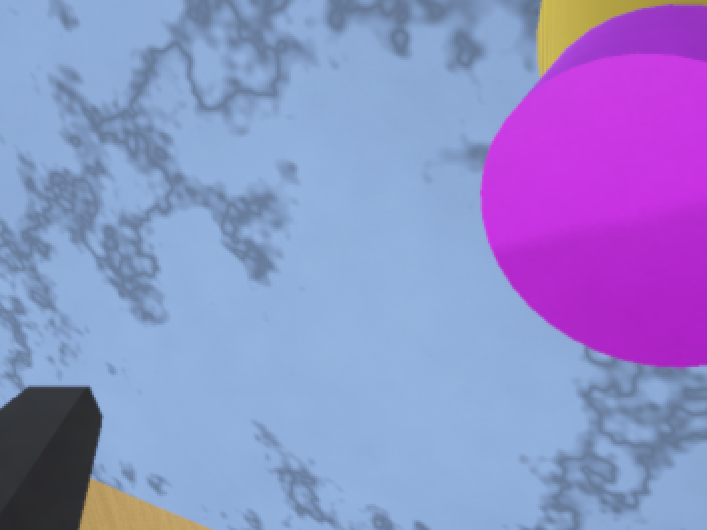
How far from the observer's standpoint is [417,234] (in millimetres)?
267

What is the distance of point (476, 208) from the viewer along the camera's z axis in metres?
0.251

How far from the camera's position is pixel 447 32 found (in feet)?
0.738

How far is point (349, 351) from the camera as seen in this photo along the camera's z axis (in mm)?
312

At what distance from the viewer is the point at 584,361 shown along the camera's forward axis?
262 millimetres

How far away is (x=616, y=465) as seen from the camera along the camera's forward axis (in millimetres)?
279

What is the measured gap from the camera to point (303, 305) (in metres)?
0.311
